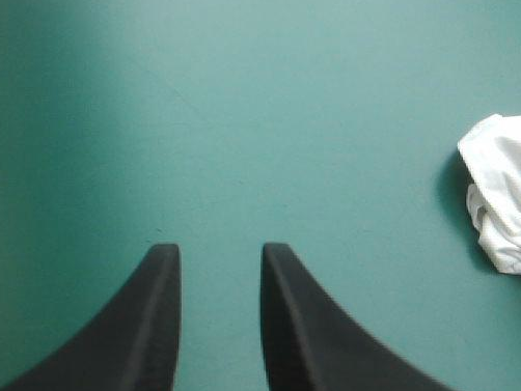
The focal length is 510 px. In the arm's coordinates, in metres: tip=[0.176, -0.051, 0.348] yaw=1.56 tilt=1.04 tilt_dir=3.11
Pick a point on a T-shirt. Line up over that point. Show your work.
T-shirt: pixel (515, 191)
Where the gripper would land: below the picture
Offset right in the picture ≈ 0.253 m
Offset up in the picture ≈ 0.187 m
Picture right, in the arm's axes = (cos(yaw), sin(yaw)) = (cos(1.56), sin(1.56)) = (0.011, 1.000)
Picture up, in the arm's axes = (-sin(yaw), cos(yaw)) = (-1.000, 0.011)
Move = offset right · picture right + offset up · picture up = 0.253 · (0.011, 1.000) + 0.187 · (-1.000, 0.011) = (-0.184, 0.255) m
Target = tip + move = (0.176, -0.051) + (-0.184, 0.255) = (-0.008, 0.204) m
Length of the move = √((-0.184)² + 0.255²) = 0.314 m
Lined up before the move (within 0.02 m)? 0.314 ≥ 0.02, so no
